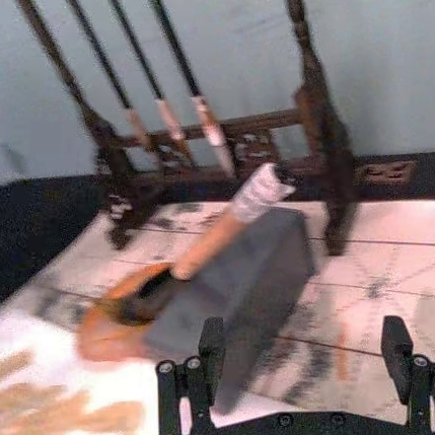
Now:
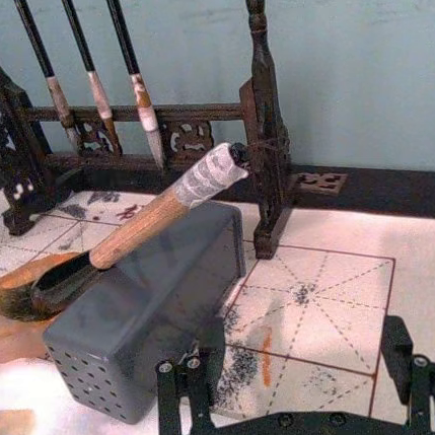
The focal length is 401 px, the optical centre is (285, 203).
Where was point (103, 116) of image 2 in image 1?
[177, 137]
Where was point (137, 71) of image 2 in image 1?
[199, 93]
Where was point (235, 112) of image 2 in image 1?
[293, 117]
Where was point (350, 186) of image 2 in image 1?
[418, 173]
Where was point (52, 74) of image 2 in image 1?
[129, 106]
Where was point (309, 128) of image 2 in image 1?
[372, 119]
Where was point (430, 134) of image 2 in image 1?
out of view
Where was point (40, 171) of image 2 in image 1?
[131, 192]
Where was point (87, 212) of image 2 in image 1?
[174, 223]
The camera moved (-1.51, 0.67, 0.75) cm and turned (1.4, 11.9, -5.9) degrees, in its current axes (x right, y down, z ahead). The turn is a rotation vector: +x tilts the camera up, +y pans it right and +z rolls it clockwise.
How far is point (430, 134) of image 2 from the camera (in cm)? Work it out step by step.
Same point in image 1: out of view, so can't triangulate
Depth ≈ 38.6 cm
